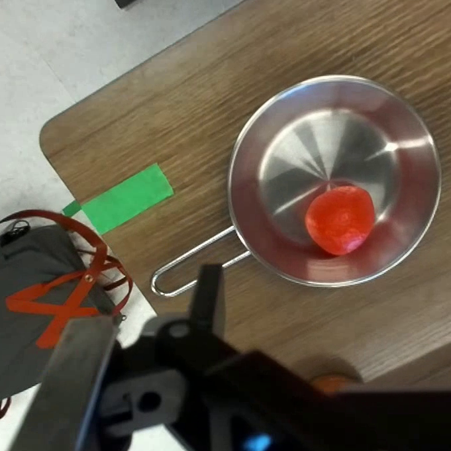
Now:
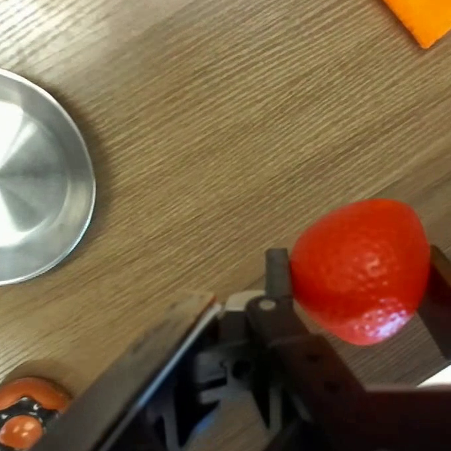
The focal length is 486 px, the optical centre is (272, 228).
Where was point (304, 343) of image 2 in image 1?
on the gripper
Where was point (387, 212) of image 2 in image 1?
moved
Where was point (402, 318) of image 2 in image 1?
moved
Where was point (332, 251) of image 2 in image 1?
moved
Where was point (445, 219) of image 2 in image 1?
out of view
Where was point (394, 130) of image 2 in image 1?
out of view
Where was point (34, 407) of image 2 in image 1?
hidden
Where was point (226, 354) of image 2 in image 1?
on the gripper
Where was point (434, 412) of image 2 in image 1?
on the gripper
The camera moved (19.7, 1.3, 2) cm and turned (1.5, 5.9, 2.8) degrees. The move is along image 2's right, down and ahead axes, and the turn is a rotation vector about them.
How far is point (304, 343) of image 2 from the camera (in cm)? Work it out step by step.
Same point in image 1: it moves with the camera, so can't triangulate
Estimated depth ≈ 10.2 cm
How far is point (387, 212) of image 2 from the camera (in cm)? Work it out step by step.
Same point in image 1: it moved, so can't triangulate
Estimated depth ≈ 15.8 cm
